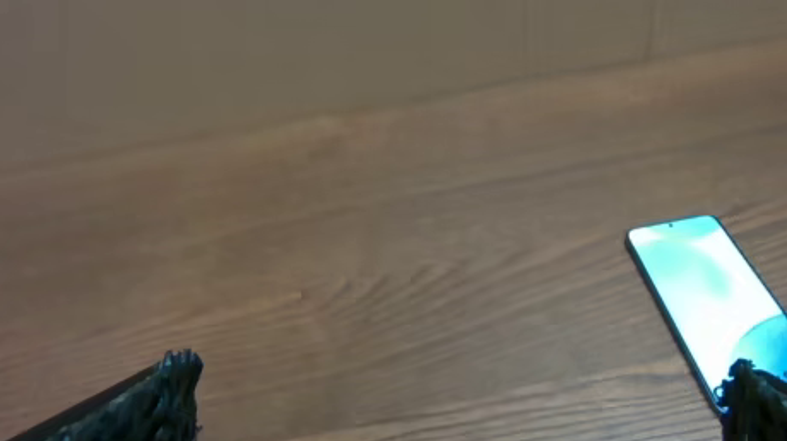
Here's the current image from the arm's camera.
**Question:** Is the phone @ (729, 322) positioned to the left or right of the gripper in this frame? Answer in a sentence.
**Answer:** The phone @ (729, 322) lies to the gripper's right.

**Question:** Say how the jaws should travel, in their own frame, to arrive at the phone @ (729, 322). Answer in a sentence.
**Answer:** It's 17.6 centimetres right, 16.7 centimetres down and 22.5 centimetres forward in the gripper's frame.

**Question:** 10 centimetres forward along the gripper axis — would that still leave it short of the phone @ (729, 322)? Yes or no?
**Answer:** Yes.

